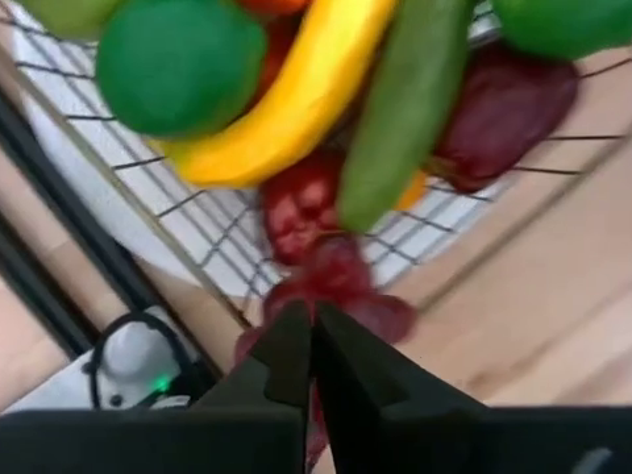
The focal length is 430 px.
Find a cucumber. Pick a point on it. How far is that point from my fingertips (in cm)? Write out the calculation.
Where the fingertips would meet: at (315, 315), depth ≈ 11.0 cm
Cucumber: at (411, 98), depth ≈ 18.6 cm
Forward = object depth - fingertip depth = 18.6 - 11.0 = 7.6 cm
Right of the fingertips ≈ 4.9 cm
Down from the fingertips ≈ -8.2 cm
Straight-line distance = √(forward² + right² + down²) = √(7.6² + 4.9² + (-8.2)²) = 12.2 cm
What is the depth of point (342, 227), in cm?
20.6
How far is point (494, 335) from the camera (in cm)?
33.5
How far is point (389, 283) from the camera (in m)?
0.323
